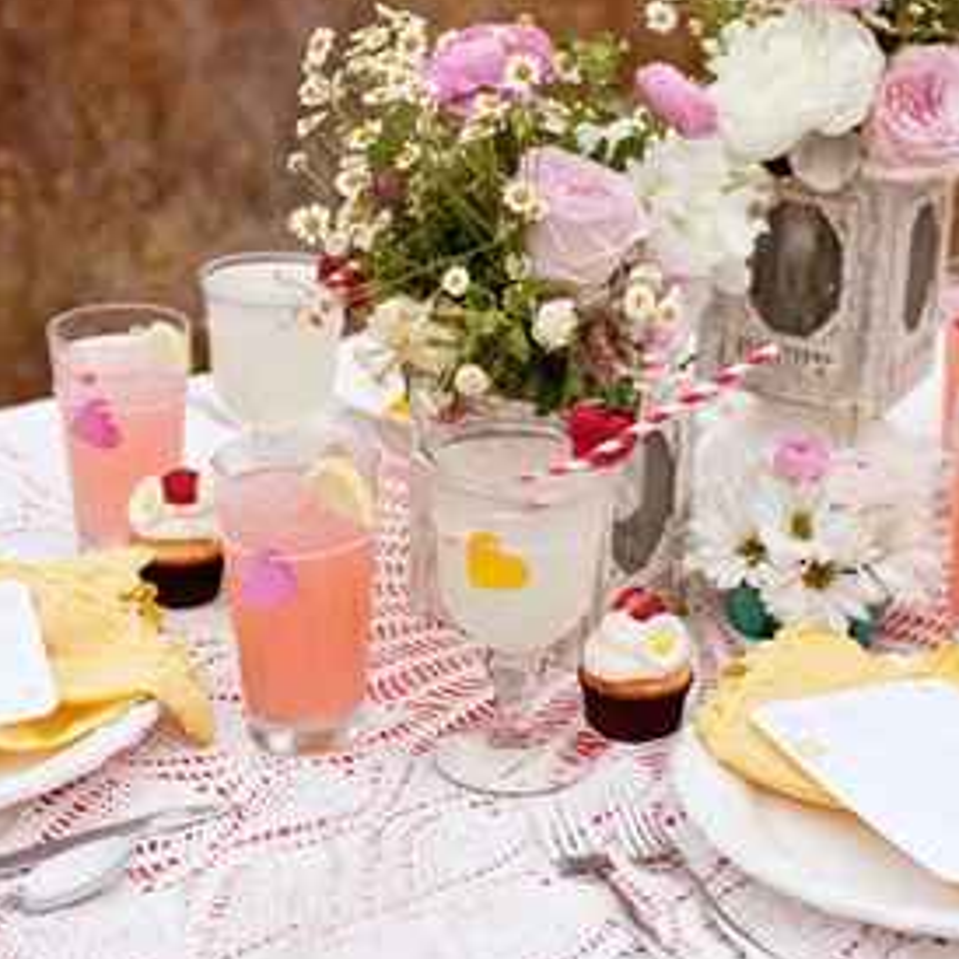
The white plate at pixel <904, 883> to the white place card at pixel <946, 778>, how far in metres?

roughly 0.07 meters

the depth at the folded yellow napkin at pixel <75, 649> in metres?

The camera is 1.42 meters from the folded yellow napkin at pixel <75, 649>.

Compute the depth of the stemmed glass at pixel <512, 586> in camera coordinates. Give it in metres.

Maybe 1.36 meters.

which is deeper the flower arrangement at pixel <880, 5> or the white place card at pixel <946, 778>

Looks like the flower arrangement.

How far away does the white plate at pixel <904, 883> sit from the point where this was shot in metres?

That's 1.25 meters.

